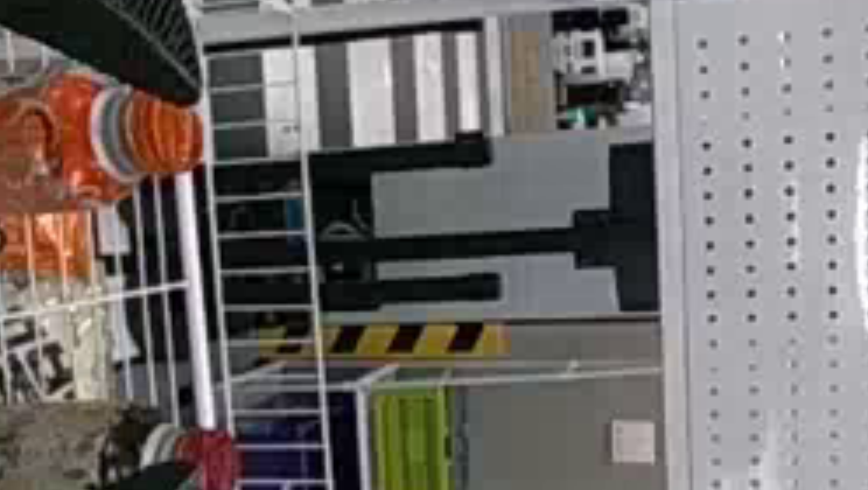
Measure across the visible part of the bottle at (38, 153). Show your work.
Actual size ≈ 5.9 cm
Opposite edges: (31, 73), (44, 213)
Size in pixels = √((44 − 31)² + (213 − 73)²) = 141 px
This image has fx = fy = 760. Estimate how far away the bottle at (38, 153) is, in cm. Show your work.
Distance = focal length × actual size / size in pixels = 760 × 5.9 / 141 = 31.8 cm
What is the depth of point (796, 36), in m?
0.462
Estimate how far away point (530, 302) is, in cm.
225.9
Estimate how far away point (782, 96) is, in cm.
46.8
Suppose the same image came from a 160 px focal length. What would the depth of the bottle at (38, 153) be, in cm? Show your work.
Distance = focal length × actual size / size in pixels = 160 × 5.9 / 141 = 6.7 cm
